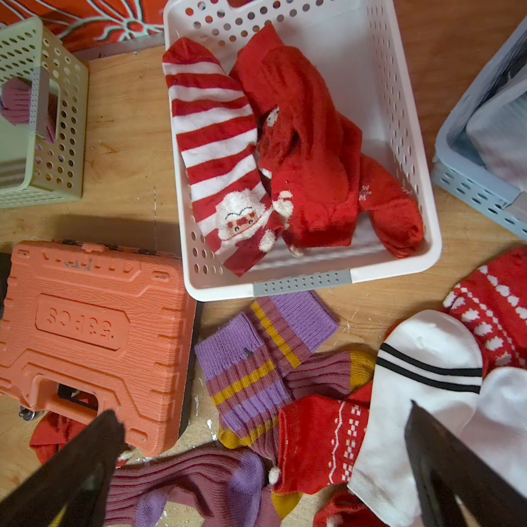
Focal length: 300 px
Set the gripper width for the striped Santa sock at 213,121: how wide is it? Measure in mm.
69

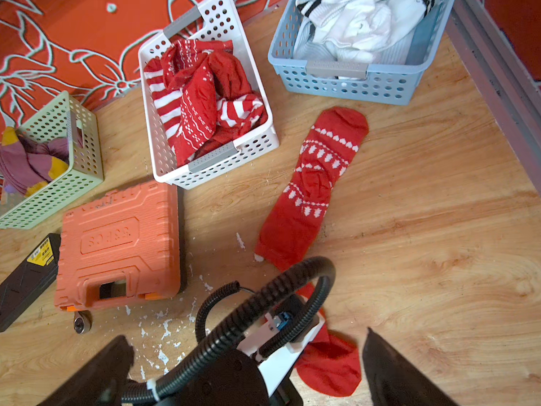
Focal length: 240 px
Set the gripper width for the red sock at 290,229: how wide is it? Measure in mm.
66

